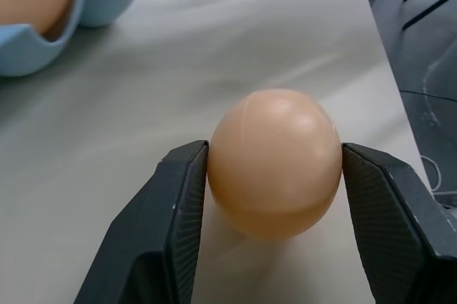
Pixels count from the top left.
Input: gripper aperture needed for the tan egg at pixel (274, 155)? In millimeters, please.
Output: Probably around 38 millimeters.
